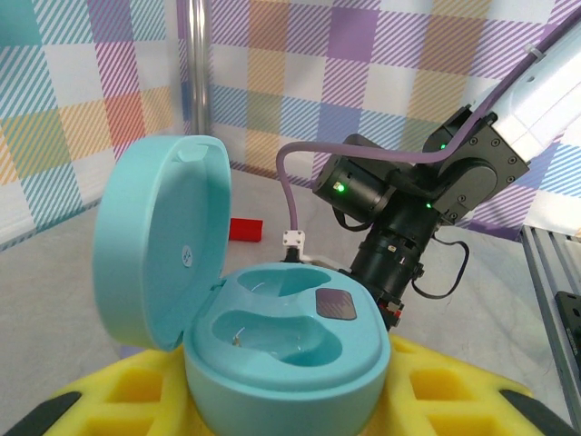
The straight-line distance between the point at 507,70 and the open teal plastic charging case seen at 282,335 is 0.707 metres.
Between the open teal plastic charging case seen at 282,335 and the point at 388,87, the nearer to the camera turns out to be the open teal plastic charging case seen at 282,335.
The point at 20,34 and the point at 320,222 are 0.516 metres apart.
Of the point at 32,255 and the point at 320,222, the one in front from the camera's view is the point at 32,255.
